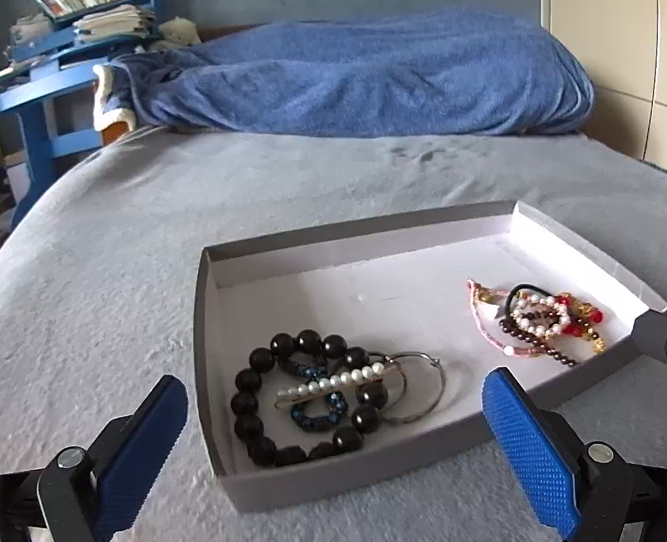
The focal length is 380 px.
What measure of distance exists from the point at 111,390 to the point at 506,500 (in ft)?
0.724

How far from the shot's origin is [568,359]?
195 millimetres

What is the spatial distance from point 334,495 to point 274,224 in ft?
0.962

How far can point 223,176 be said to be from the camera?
53.9 centimetres

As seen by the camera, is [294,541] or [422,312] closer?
[294,541]

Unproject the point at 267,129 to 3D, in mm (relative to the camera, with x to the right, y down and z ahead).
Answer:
(-158, -341, 857)

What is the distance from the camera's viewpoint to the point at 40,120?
128.8 cm

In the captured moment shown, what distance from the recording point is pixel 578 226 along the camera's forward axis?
1.261 feet

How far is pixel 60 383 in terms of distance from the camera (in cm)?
18.8

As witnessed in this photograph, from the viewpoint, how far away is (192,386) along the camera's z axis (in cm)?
20.0

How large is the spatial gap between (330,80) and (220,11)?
3.127 ft

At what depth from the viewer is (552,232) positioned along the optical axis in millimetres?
297

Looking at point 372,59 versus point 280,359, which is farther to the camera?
point 372,59

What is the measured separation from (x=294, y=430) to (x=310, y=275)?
143 millimetres

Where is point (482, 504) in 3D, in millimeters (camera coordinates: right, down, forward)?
(65, 102, 133)

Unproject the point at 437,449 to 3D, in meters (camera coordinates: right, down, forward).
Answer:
(0.044, 0.076, 0.144)

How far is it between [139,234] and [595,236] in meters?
0.515

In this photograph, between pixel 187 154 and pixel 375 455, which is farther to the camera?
pixel 187 154

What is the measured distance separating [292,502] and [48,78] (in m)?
1.542

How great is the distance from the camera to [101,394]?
0.615 feet

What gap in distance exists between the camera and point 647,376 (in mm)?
179

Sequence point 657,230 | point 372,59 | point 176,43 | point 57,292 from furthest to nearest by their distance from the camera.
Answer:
point 176,43
point 372,59
point 657,230
point 57,292

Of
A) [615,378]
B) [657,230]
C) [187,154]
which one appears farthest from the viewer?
[187,154]
